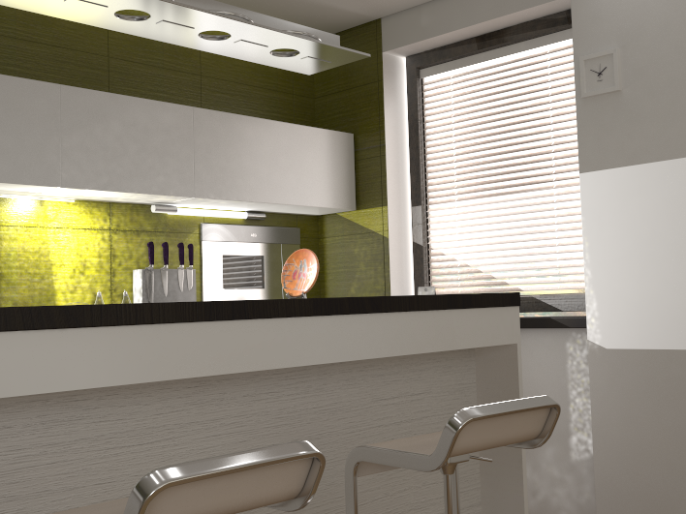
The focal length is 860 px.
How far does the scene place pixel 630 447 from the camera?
348 cm

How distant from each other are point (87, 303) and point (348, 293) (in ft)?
4.76

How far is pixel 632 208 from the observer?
3487 mm

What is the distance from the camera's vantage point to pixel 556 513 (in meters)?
3.86

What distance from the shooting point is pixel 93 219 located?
4071 mm

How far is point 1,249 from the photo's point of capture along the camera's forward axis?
377 centimetres

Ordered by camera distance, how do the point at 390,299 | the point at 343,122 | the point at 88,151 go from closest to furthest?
1. the point at 390,299
2. the point at 88,151
3. the point at 343,122

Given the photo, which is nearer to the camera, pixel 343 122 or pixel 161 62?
pixel 161 62

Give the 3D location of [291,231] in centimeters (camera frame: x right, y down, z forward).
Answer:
(-29, -14, 488)

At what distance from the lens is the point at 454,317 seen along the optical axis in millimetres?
3000

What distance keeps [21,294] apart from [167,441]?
170 cm

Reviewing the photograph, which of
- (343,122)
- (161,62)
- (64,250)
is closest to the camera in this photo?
(64,250)

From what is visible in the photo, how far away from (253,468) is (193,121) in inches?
110

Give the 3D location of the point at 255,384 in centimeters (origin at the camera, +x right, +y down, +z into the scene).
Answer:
(-26, 39, 264)

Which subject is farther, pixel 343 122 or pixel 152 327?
pixel 343 122

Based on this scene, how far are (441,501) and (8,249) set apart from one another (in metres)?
2.11

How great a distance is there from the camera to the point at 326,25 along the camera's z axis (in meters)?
4.80

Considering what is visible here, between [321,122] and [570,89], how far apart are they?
1563 mm

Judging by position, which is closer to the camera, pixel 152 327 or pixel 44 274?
pixel 152 327

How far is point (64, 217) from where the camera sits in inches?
157

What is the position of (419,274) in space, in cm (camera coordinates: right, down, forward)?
(42, 10, 468)

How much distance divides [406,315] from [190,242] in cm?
190

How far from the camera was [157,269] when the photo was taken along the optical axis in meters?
4.11
